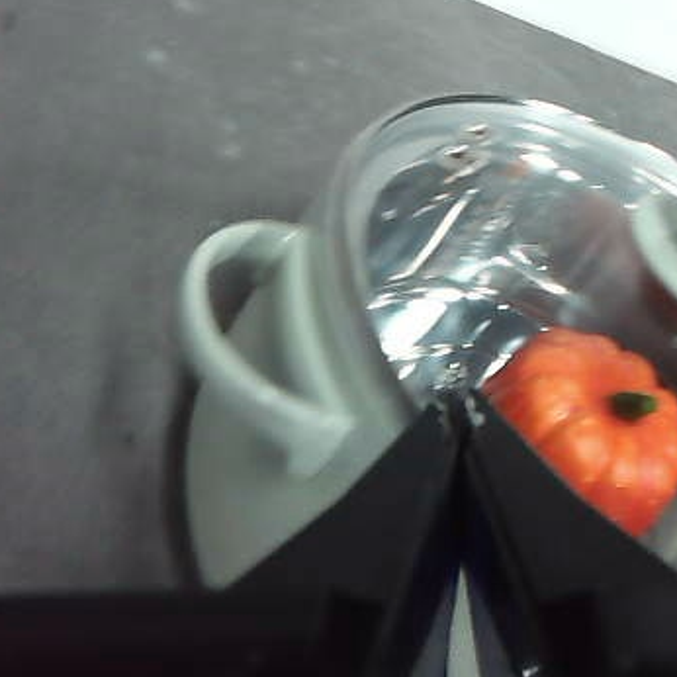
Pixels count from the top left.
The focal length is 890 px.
**Fingertips: closer than 0.1 m to the pumpkin at (599, 423)?
A. Yes
B. No**
B

